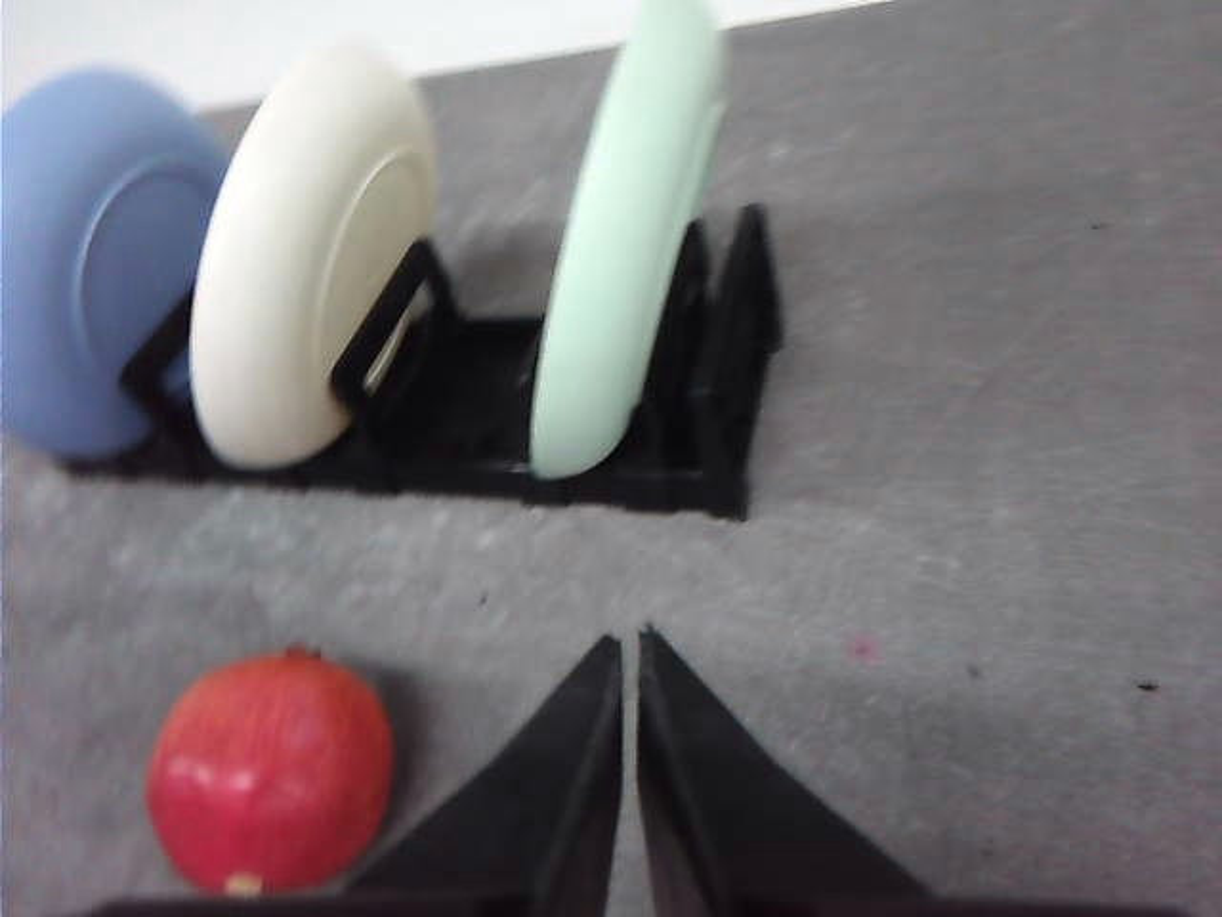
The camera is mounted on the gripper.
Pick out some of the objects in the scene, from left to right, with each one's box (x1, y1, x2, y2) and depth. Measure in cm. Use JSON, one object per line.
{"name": "blue plate", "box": [0, 71, 225, 458], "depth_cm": 38.5}
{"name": "black dish rack", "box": [71, 204, 781, 520], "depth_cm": 46.0}
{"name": "red apple", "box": [147, 648, 393, 894], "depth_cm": 26.9}
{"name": "white plate", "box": [191, 48, 435, 468], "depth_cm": 32.6}
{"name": "light green plate", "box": [531, 0, 724, 478], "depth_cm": 25.3}

